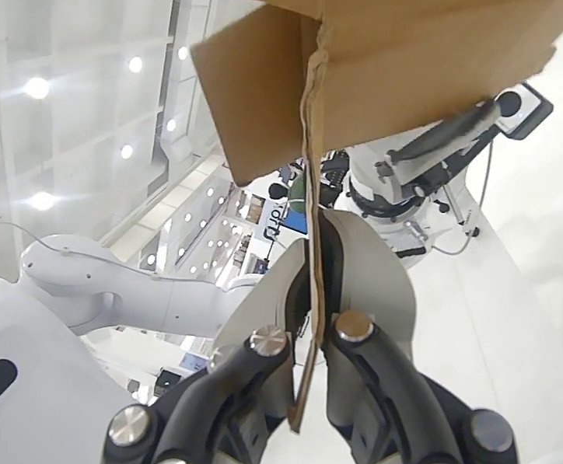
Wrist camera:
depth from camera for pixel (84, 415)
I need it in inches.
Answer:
14 inches
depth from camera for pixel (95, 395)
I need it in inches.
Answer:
15 inches
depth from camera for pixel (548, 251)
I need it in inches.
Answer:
15 inches
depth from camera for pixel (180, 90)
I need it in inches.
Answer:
252 inches
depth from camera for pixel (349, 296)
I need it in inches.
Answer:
4 inches
